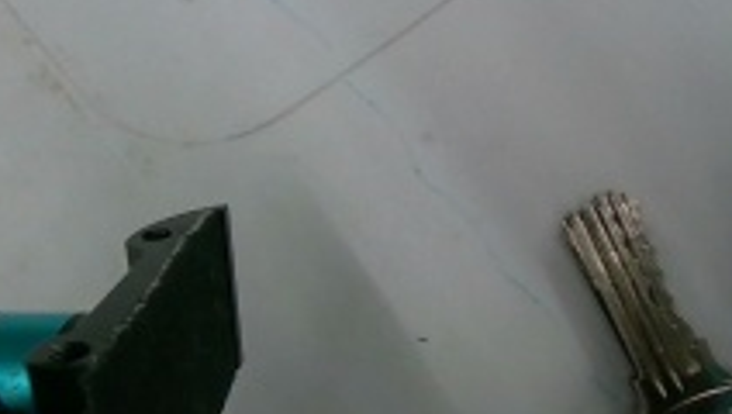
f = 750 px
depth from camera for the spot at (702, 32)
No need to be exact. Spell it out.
five inches
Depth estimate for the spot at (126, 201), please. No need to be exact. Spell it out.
five inches
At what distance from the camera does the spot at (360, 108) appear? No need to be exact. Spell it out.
five inches
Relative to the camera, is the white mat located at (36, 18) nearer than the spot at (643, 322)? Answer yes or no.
no
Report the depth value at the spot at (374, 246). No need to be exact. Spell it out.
five inches
